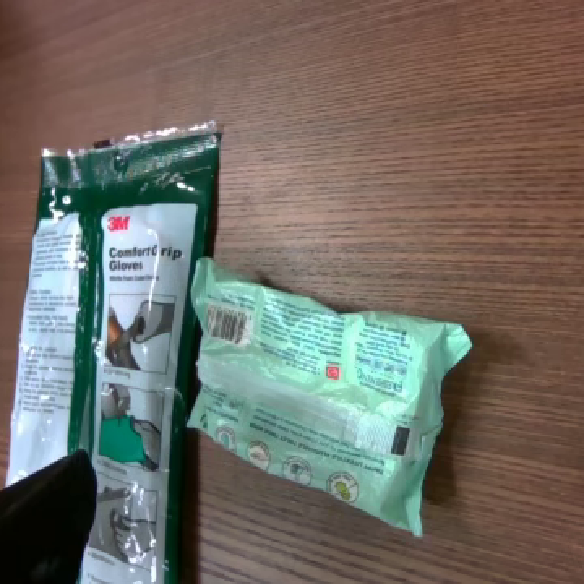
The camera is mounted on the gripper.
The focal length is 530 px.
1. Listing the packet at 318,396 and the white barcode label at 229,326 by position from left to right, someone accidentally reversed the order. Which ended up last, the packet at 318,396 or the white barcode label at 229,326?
the white barcode label
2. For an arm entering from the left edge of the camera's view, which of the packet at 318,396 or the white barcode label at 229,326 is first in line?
the white barcode label
